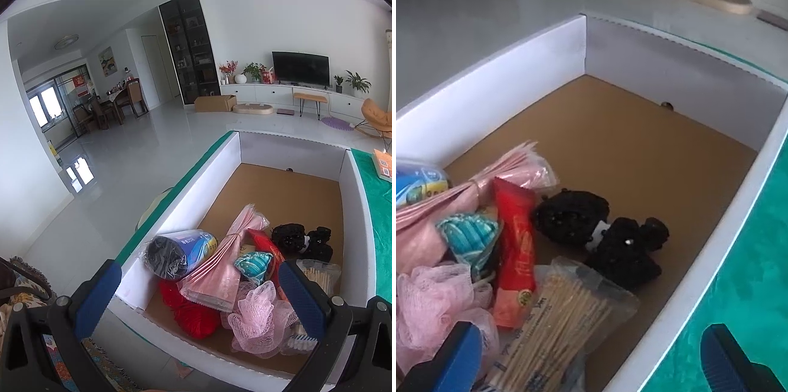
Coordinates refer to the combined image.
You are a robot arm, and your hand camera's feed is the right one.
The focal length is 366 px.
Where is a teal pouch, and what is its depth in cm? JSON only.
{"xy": [469, 233], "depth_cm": 27.0}
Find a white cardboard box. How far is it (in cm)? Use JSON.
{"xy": [747, 189], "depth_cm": 24.1}
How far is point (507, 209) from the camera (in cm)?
30.3
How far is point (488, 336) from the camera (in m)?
0.235
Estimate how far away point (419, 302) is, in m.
0.220
